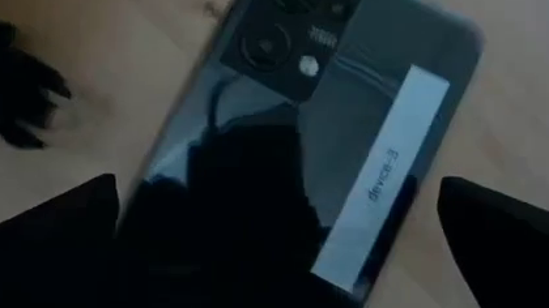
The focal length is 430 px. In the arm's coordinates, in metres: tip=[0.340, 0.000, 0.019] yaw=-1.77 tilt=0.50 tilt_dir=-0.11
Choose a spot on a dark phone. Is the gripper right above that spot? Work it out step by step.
Dark phone: at (318, 146)
Where the gripper would land: (271, 192)
Offset right in the image ≈ 0.015 m
Offset up in the image ≈ 0.014 m
Image right, in the arm's axes = (cos(yaw), sin(yaw)) = (cos(-1.77), sin(-1.77)) = (-0.198, -0.980)
Image up, in the arm's axes = (-sin(yaw), cos(yaw)) = (0.980, -0.198)
Move = offset right × image right + offset up × image up = 0.015 × (-0.198, -0.980) + 0.014 × (0.980, -0.198) = (0.011, -0.017) m
Target = tip + move = (0.340, 0.000) + (0.011, -0.017) = (0.351, -0.017) m
Distance to move = √(0.011² + (-0.017)²) = 0.02025 m
Lined up (within 0.02 m)? 0.02025 ≥ 0.02, so no
